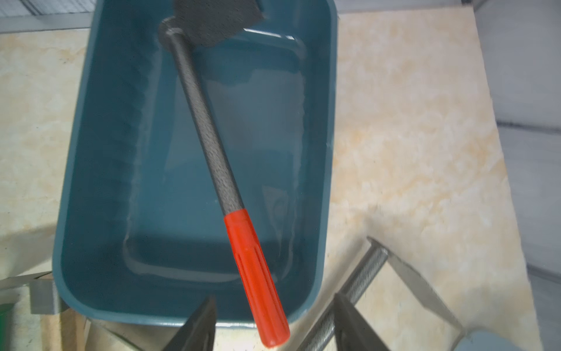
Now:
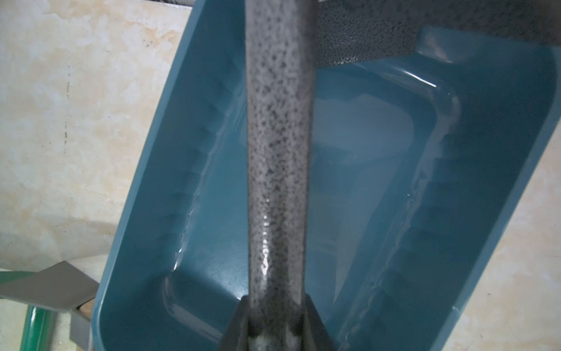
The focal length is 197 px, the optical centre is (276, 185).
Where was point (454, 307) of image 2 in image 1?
[327, 144]
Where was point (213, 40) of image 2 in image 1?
[117, 29]
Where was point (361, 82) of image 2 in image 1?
[242, 48]
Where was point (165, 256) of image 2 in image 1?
[118, 221]
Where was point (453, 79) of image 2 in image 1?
[294, 29]
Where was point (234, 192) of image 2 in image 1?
[169, 152]
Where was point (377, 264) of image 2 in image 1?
[294, 166]
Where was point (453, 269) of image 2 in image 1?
[322, 127]
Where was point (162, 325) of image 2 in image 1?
[128, 280]
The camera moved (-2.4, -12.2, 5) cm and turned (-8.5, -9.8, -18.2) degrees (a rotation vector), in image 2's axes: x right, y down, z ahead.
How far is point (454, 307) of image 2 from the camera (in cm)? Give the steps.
Same point in image 1: (327, 144)
Lens distortion: small, but non-square pixels can throw off triangulation
Depth by eye ≈ 13.4 cm
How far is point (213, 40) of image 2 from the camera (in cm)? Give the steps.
Same point in image 1: (117, 29)
Lens distortion: small, but non-square pixels can throw off triangulation
Depth by eye ≈ 15.5 cm
